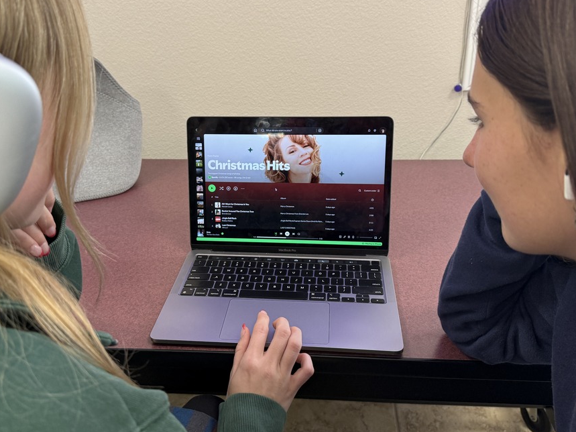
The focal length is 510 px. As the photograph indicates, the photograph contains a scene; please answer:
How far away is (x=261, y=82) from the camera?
4.24ft

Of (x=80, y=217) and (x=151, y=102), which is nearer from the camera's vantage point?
(x=80, y=217)

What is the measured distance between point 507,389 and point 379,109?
787mm

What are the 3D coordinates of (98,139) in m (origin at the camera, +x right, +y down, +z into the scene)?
(-0.41, -0.17, 1.11)

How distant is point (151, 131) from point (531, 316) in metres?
1.04

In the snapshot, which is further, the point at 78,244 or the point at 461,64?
the point at 461,64

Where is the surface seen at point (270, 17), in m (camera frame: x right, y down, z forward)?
(-0.04, -0.48, 1.22)

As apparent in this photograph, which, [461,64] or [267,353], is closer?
[267,353]

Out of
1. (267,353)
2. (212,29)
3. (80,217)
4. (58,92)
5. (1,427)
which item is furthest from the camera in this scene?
(212,29)

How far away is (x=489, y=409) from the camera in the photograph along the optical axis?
1336 millimetres

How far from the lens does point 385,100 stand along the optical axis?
1292mm

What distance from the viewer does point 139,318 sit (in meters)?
0.72

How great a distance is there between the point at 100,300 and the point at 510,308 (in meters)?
0.58

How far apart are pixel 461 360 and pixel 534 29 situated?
0.40 meters

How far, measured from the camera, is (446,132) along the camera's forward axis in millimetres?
1319

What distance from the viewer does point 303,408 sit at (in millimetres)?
1355

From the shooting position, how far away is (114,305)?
746 millimetres

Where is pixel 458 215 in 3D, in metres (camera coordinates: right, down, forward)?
(0.34, 0.00, 1.02)

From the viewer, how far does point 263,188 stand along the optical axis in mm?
883

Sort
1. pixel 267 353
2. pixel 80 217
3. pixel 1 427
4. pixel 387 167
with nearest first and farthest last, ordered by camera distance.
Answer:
pixel 1 427 < pixel 267 353 < pixel 387 167 < pixel 80 217

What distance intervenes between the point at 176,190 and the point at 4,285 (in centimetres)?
76

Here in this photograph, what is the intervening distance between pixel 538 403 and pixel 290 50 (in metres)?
0.92

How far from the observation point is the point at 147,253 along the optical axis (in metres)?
0.89
